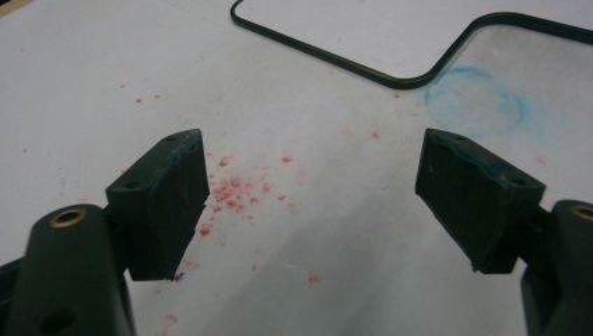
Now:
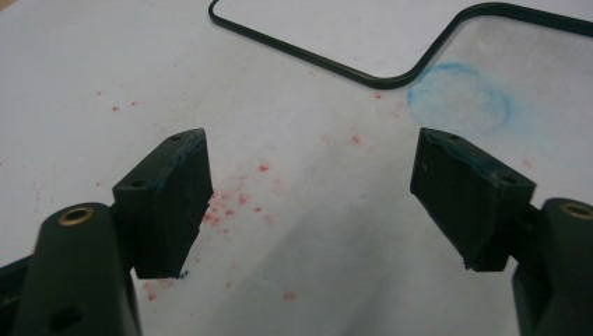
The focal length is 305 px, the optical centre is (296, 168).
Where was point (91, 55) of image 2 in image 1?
[114, 50]
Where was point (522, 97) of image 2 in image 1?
[535, 99]
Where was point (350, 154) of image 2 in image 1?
[370, 148]
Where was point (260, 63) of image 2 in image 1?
[282, 62]
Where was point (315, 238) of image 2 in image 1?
[338, 226]
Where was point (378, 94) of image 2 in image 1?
[396, 94]
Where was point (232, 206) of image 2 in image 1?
[256, 194]
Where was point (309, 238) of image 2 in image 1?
[332, 225]
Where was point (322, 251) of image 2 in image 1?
[345, 237]
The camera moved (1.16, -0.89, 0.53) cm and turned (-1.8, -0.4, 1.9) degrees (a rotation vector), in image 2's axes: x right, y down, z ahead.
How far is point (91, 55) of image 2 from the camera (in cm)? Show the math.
In image 1: (114, 50)
Lens distortion: small
Corrected for the turn = (114, 50) rotated by (1.8, 0.4, -1.9) degrees = (111, 46)
Disparity in x = 111 − 91 = 20 px
Pixels from centre = 111 − 296 = -185 px
Depth = (focal length × move right − pixels from centre × move ahead) / disparity = (305 × 1.16 − (-185) × 0.53) / 20 = (353.8 − (-98.05)) / 20 = 451.85 / 20 = 22.6 cm
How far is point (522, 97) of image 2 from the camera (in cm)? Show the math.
In image 1: (535, 99)
Lens distortion: small
Corrected for the turn = (535, 99) rotated by (1.8, 0.4, -1.9) degrees = (538, 80)
Disparity in y = 80 − 97 = -17 px
Pixels from centre = 80 − 168 = -88 px
Depth = (focal length × move down − pixels from centre × move ahead) / disparity = (305 × (-0.89) − (-88) × 0.53) / (-17) = (-271.45 − (-46.64)) / (-17) = -224.81 / (-17) = 13.2 cm
